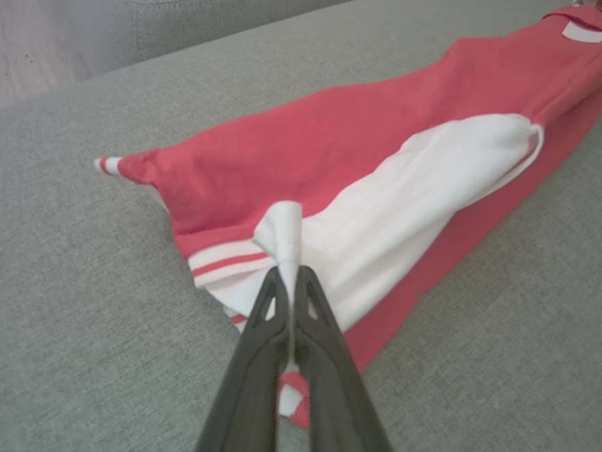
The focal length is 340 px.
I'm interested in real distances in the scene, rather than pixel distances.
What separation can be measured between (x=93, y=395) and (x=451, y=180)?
16.8 cm

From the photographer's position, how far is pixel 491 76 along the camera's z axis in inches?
9.22

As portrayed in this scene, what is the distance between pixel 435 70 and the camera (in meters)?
0.232

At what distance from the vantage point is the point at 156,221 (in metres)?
0.177

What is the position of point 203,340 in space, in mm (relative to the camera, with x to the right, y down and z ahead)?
(-44, 51, 145)

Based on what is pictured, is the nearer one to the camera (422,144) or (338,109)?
(422,144)

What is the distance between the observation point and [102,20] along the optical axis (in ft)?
1.388

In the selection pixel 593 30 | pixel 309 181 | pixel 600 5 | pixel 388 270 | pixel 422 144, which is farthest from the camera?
pixel 600 5

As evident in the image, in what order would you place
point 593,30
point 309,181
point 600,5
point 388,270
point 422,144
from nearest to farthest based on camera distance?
1. point 388,270
2. point 422,144
3. point 309,181
4. point 593,30
5. point 600,5

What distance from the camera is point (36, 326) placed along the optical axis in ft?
0.465

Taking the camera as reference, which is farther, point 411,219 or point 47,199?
point 47,199

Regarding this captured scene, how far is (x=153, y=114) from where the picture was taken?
22.9 centimetres

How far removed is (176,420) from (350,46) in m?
0.298

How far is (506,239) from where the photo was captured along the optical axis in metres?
0.192

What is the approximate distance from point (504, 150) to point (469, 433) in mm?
118

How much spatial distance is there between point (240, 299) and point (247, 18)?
0.441m

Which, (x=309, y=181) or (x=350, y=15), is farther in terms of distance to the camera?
(x=350, y=15)

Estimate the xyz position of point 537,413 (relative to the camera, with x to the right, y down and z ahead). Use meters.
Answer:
(0.107, 0.085, 0.147)

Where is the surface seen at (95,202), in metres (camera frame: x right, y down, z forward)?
(-0.113, -0.013, 0.181)

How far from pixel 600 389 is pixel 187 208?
0.213m

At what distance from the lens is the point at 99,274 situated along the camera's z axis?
0.517ft

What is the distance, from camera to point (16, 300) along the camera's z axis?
0.484 feet

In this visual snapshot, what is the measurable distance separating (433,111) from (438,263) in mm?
90
